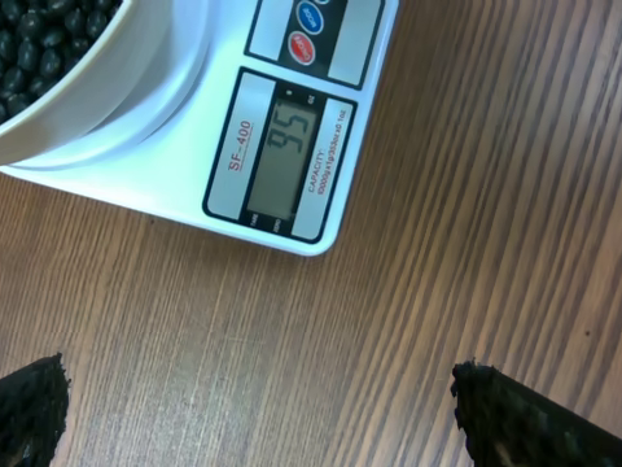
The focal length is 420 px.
The camera depth at the spot at column 254, row 391 is 20.6 centimeters.
The camera is separated from the spot at column 322, row 269 by 20.8 centimeters.
Between the spot at column 305, row 369 and the spot at column 254, row 391, the distance is 2.7 centimeters.
The distance between the lens and the spot at column 105, row 226 is 20.1 centimeters.
The straight-line distance between the spot at column 578, row 274 and the spot at column 297, row 46 is 17.4 centimeters.
The spot at column 297, row 46 appears at a camera distance of 18.8 centimeters.
